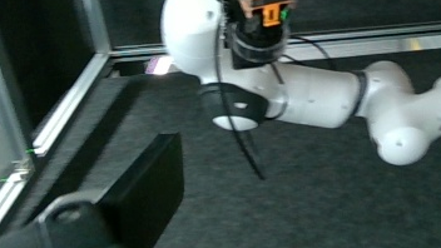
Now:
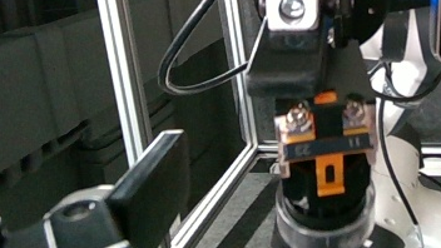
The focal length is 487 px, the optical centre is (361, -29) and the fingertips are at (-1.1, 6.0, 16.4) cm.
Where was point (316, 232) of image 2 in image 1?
[259, 48]
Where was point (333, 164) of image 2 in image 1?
[273, 9]
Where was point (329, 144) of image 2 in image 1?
out of view
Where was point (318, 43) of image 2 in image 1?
out of view
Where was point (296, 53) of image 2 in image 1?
out of view
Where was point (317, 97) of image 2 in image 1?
out of view
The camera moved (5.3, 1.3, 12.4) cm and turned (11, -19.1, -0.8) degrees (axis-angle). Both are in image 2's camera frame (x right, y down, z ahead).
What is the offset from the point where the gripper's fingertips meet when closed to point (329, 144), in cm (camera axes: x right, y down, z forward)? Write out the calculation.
In image 1: out of view, so can't triangulate
Depth by eye ~ 14.8 cm
Right of the camera = (x - centre x) * depth / focal length = (329 - 361) * 14.8 / 487 = -1.0 cm
Down from the camera = (y - centre y) * depth / focal length = (144 - (-29)) * 14.8 / 487 = 5.3 cm
Offset = (right, down, depth) - fingertips = (-1.0, 5.3, 14.8) - (-1.1, 6.0, 16.4) = (0.1, -0.7, -1.6) cm
Would the fingertips close on that exact spot? yes
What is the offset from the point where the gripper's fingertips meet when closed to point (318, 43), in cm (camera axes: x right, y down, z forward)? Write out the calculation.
In image 1: out of view, so can't triangulate
Depth by eye ~ 15.2 cm
Right of the camera = (x - centre x) * depth / focal length = (318 - 361) * 15.2 / 487 = -1.3 cm
Down from the camera = (y - centre y) * depth / focal length = (43 - (-29)) * 15.2 / 487 = 2.2 cm
Offset = (right, down, depth) - fingertips = (-1.3, 2.2, 15.2) - (-1.1, 6.0, 16.4) = (-0.2, -3.8, -1.2) cm
Would the fingertips close on that exact spot? no
